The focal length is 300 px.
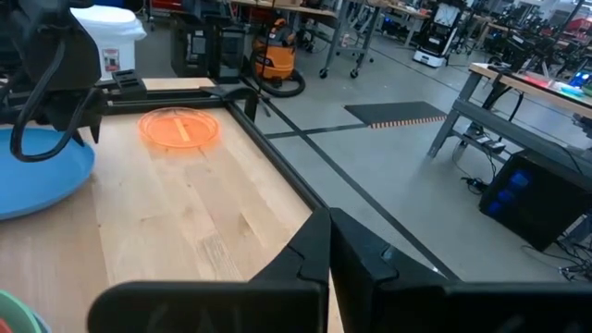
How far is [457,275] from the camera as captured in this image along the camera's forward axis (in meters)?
1.47

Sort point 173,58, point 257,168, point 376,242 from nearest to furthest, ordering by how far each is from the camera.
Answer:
point 376,242 < point 257,168 < point 173,58

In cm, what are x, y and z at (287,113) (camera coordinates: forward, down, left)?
(247.2, -44.7, 8.0)

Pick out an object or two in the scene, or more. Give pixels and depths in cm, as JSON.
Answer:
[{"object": "dark frame rail", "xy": [277, 166], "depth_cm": 55.0}]

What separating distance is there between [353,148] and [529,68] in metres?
1.44

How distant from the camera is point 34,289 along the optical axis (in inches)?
11.82

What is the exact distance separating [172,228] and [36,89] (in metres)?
0.21

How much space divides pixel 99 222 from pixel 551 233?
2.22 meters

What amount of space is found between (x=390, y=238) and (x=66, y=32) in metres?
1.56

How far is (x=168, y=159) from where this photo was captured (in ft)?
1.67

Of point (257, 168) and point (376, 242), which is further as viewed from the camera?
point (257, 168)

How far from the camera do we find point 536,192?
1727mm

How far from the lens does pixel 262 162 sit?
1.836 feet

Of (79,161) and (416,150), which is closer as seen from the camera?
(79,161)

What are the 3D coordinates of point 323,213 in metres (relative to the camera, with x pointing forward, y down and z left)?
(0.101, 0.015, -0.009)

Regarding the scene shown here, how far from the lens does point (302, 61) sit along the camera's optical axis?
3.67 metres

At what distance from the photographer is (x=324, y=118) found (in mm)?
2536

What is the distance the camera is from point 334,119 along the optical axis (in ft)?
8.40
